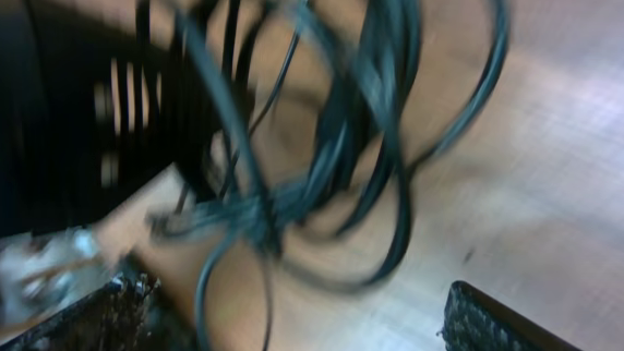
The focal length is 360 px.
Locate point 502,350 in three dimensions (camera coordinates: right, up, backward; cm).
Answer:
(3.9, -3.6, -7.5)

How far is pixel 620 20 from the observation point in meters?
0.20

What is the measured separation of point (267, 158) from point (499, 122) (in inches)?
7.85

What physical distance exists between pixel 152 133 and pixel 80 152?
0.03 meters

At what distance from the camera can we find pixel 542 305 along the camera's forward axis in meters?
0.22

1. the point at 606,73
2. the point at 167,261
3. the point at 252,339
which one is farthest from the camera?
the point at 167,261

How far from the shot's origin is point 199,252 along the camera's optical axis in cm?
40.8

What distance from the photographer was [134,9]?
0.48 m

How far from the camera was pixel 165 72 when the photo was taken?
112 mm

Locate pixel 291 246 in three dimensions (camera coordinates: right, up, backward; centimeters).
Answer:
(-1.9, -6.6, -32.8)

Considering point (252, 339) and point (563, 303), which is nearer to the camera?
point (563, 303)

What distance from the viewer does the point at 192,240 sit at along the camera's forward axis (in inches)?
16.30

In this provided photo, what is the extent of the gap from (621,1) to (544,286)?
0.540 feet

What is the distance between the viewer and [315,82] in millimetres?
309

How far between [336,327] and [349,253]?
66 millimetres

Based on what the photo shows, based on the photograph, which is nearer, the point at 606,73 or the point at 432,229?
the point at 606,73

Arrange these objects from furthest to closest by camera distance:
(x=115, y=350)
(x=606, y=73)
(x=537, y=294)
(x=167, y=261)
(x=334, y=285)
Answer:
(x=167, y=261)
(x=334, y=285)
(x=537, y=294)
(x=606, y=73)
(x=115, y=350)

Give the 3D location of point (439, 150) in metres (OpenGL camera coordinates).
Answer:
(0.089, 0.017, -0.251)

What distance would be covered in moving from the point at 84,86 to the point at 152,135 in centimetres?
2.9

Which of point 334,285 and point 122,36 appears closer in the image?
point 122,36

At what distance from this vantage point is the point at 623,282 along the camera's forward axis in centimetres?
19.8

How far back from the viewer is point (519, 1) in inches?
8.71

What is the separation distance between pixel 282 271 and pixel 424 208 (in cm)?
15.0
